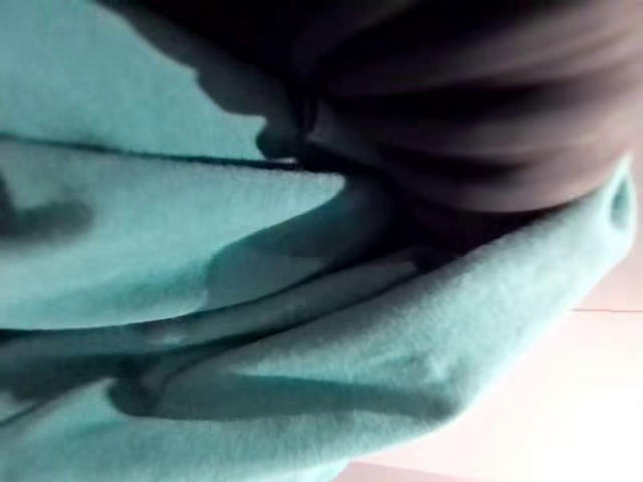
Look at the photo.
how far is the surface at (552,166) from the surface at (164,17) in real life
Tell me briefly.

~119 millimeters

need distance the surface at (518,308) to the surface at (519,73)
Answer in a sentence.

I get 68 millimeters.

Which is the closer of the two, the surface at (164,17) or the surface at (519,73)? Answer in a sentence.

The surface at (519,73) sits closer.

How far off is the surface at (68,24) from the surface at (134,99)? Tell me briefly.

Best guess: 25 millimeters.

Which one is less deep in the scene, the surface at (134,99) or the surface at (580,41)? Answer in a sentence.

That would be the surface at (580,41).

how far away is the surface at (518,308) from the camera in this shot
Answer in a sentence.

It's about 97 millimeters away.

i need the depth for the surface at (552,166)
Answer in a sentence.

It's 86 millimeters away.

